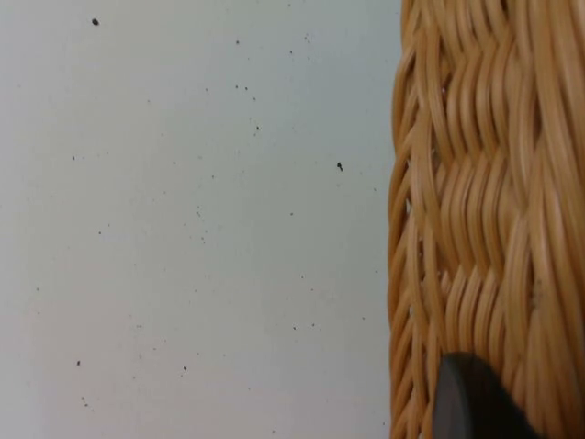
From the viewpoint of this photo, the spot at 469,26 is 11.3 cm away.
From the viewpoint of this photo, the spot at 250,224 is 23.1 cm away.
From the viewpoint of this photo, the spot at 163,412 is 20.8 cm away.
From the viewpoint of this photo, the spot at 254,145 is 23.3 cm away.
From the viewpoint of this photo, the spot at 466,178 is 11.0 cm away.
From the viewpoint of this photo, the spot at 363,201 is 25.7 cm away.
